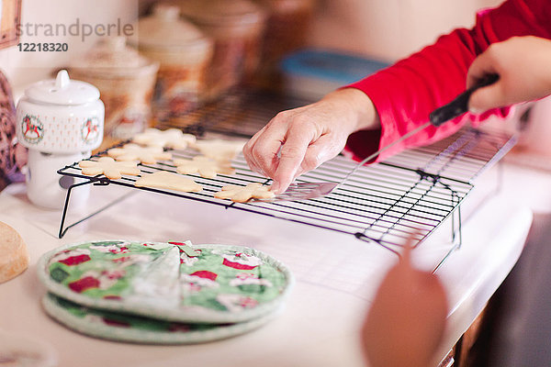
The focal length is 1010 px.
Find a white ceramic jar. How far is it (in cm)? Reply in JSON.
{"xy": [58, 136], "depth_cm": 99.8}
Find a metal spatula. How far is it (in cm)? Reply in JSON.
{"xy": [432, 120], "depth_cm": 104.1}
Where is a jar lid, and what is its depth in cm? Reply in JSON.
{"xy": [114, 60], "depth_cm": 117.6}
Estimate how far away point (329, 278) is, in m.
0.965
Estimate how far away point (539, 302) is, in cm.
115.6
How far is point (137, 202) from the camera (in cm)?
109.6
